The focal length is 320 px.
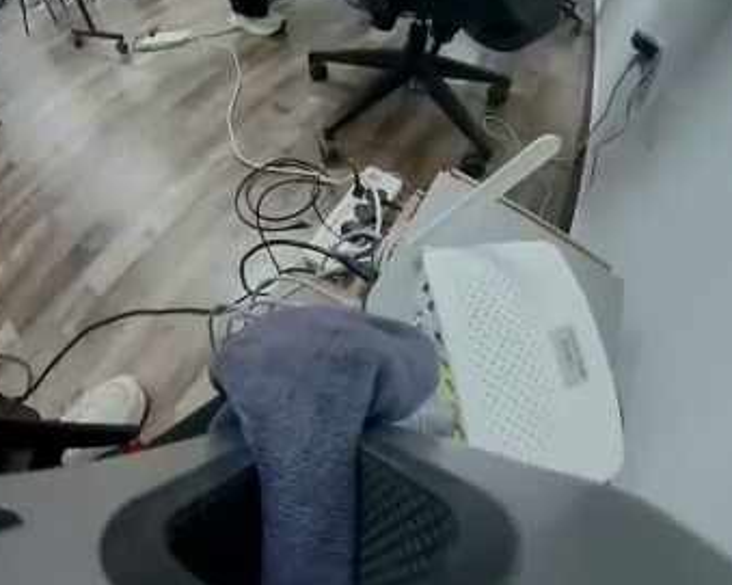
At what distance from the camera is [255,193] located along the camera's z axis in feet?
2.41

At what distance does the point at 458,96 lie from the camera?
3.150ft

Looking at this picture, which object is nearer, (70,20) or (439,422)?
(439,422)

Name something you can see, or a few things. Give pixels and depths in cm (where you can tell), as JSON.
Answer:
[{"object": "blue-grey cloth", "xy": [305, 411]}, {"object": "white router", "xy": [517, 337], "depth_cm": 20.5}]

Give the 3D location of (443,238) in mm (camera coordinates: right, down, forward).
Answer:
(65, -44, 266)

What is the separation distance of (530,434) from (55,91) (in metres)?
1.93

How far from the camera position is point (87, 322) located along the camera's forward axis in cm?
57.0

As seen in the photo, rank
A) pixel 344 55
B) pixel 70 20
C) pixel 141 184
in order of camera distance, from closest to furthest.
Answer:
pixel 141 184
pixel 344 55
pixel 70 20

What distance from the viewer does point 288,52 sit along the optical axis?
1018mm

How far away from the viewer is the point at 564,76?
111.6cm

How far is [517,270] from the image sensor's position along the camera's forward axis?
0.734ft

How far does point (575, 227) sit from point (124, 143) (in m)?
1.26

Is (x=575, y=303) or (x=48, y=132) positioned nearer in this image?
(x=575, y=303)

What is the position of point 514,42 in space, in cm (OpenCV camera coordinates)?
(30.5, -47.4, 51.2)

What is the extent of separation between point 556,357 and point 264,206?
0.68m

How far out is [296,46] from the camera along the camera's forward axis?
104.1 cm

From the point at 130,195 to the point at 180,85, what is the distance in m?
0.54

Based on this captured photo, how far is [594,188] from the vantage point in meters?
0.63
